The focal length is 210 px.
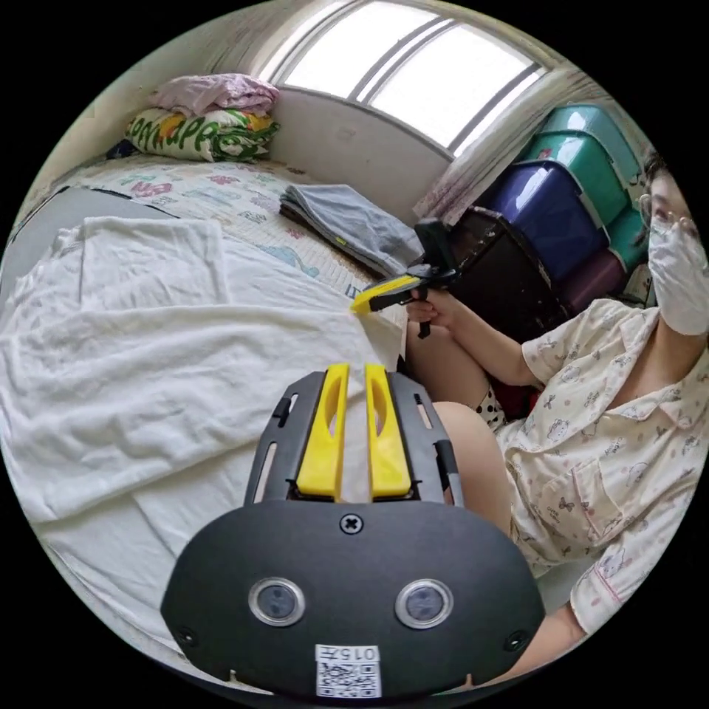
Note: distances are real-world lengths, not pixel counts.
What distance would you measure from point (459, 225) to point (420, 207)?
35.6 cm

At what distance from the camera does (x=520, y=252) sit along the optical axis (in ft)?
2.674

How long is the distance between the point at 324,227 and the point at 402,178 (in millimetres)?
1280

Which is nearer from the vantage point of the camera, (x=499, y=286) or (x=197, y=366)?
(x=197, y=366)

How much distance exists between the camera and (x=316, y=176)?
1.469 m

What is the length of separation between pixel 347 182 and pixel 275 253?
1.584 metres

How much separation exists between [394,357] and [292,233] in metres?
0.589

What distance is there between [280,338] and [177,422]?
216mm

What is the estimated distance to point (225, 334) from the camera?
298mm

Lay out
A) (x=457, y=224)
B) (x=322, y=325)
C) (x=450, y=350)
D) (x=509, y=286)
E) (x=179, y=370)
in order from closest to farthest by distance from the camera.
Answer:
(x=179, y=370), (x=322, y=325), (x=450, y=350), (x=509, y=286), (x=457, y=224)

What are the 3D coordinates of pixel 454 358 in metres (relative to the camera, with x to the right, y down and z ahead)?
(0.327, -0.010, 0.650)

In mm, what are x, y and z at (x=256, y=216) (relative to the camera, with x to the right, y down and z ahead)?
(-381, -549, 623)

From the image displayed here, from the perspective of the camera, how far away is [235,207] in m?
0.595

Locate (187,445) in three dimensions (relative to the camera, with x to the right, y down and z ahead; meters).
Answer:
(-0.213, 0.106, 0.198)

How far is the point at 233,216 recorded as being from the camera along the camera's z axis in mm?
554

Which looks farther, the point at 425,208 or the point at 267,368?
the point at 425,208

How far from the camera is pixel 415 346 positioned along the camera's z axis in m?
0.714

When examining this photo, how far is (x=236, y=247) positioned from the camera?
1.443 ft

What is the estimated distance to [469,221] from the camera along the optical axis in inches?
42.55

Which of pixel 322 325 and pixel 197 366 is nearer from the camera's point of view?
pixel 197 366

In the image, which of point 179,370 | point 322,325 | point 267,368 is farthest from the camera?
point 322,325

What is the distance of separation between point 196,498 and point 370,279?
2.603 ft

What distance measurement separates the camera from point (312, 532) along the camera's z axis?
0.145 ft
